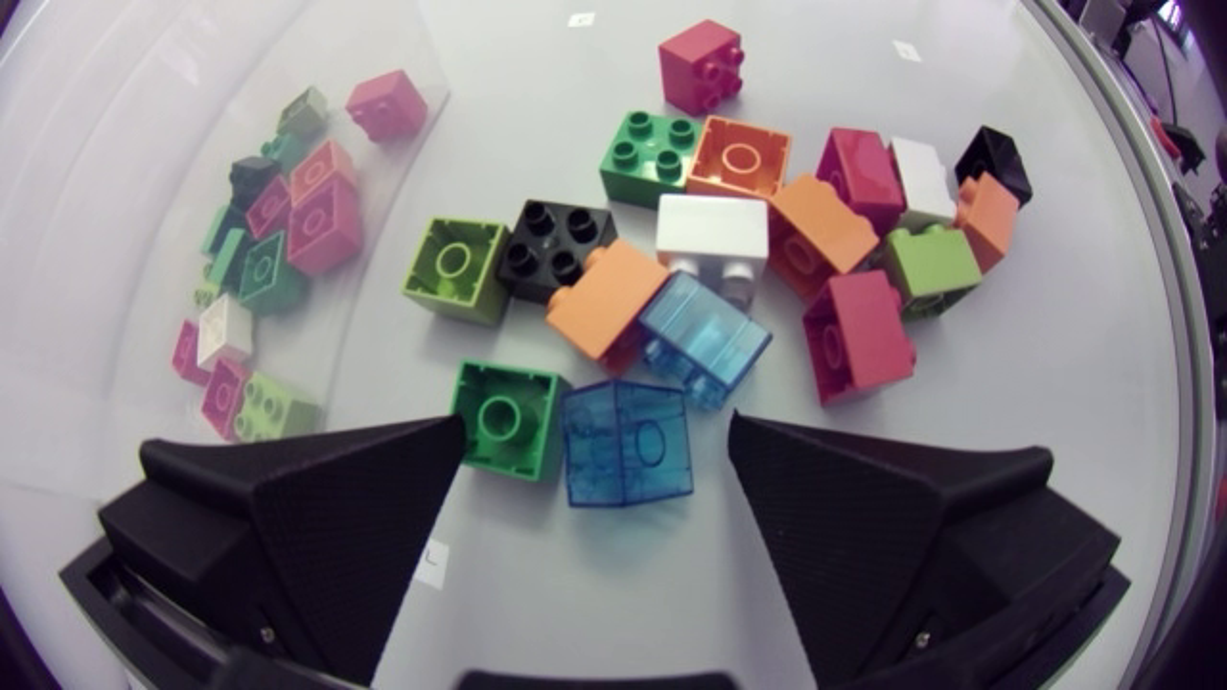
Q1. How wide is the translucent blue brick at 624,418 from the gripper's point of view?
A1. Roughly 3.4 centimetres.

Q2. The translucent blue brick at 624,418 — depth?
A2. Roughly 10.7 centimetres.

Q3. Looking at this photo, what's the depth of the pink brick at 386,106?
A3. Roughly 16.3 centimetres.

